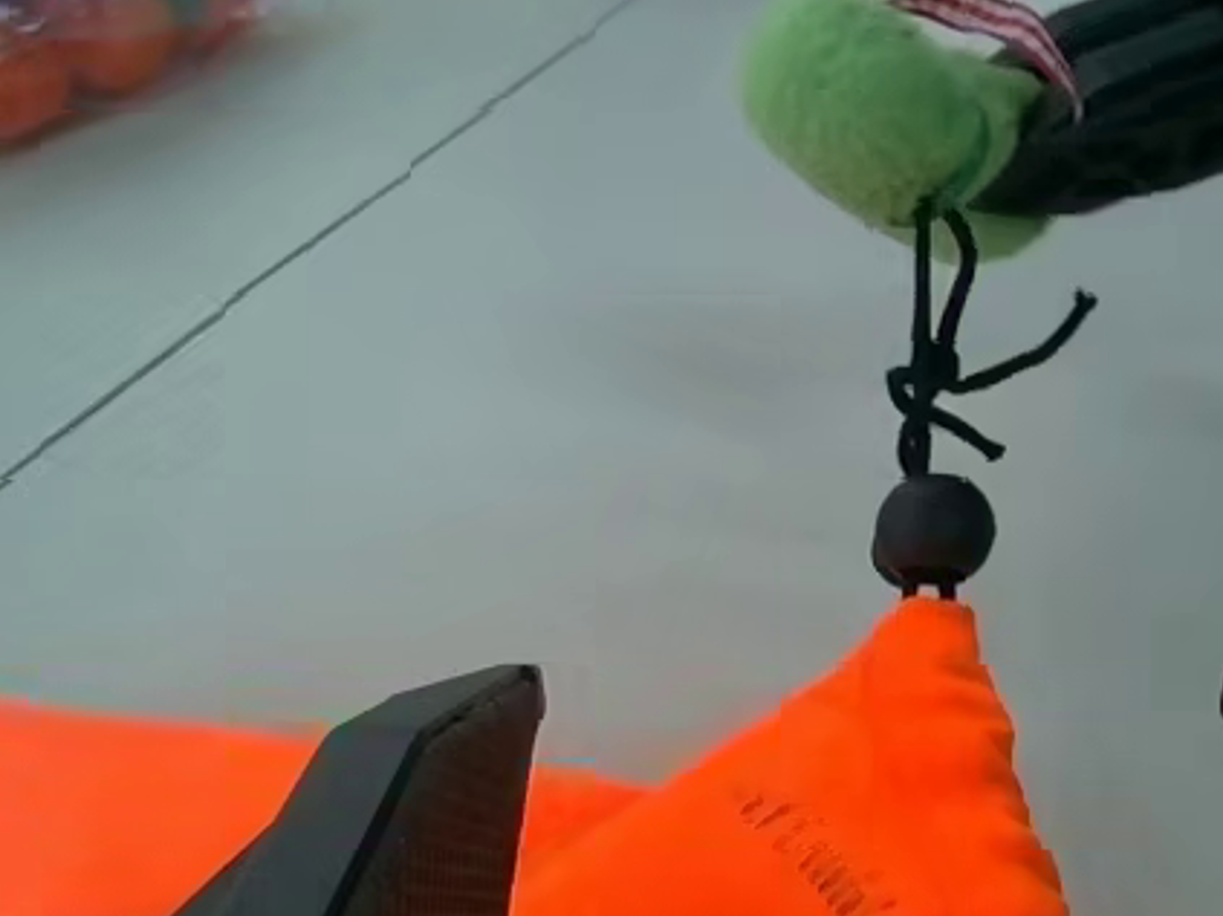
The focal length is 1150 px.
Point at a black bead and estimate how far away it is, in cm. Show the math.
Pixel: (938, 530)
Endpoints: (878, 526), (993, 541)
Size in pixels = sqrt((993 - 878)^2 + (541 - 526)^2) = 116 px
Real size: about 1.6 cm
Distance from the camera = focal length * real size / size in pixels = 1150 * 1.6 / 116 = 15.9 cm
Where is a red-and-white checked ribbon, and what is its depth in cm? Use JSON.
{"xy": [1027, 33], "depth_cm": 17.8}
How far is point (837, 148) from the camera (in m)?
0.17
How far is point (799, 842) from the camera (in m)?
0.14
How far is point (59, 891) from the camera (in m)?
0.15
